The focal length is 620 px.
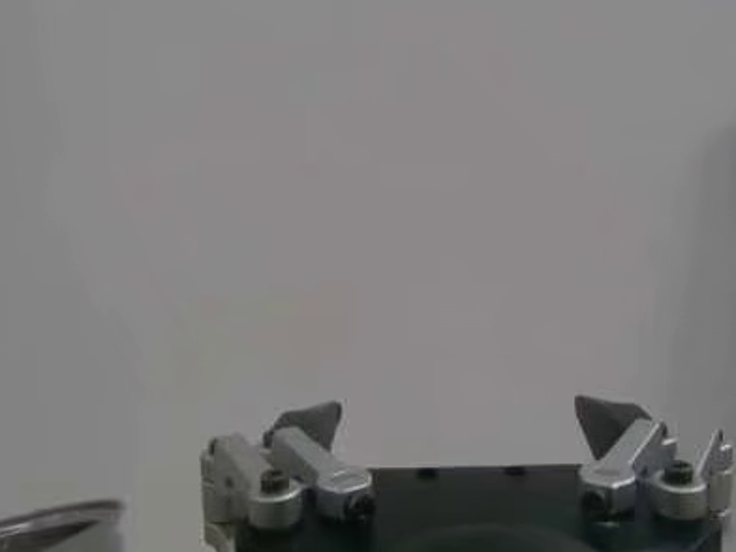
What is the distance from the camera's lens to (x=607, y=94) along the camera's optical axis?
0.621 m

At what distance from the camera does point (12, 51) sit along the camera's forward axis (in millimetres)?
671

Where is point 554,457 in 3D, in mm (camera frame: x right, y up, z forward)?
(184, -178, 593)

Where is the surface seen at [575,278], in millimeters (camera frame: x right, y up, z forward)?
(209, -3, 607)

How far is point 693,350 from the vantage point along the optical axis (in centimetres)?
59.0

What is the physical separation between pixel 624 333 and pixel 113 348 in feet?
1.669

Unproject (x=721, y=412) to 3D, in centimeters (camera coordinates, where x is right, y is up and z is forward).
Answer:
(35.4, -13.6, 58.2)

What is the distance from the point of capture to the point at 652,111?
2.021 ft

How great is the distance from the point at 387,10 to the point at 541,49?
0.165 metres

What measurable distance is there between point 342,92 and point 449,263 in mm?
205

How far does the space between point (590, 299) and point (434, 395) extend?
0.183 metres

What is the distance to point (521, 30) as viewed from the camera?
2.078 ft

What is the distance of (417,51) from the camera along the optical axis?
0.639 m

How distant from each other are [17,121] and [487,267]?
0.491 m

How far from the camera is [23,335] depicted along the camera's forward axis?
2.144ft

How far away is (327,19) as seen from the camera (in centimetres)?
64.9

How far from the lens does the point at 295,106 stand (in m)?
0.644

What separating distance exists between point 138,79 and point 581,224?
1.546 ft
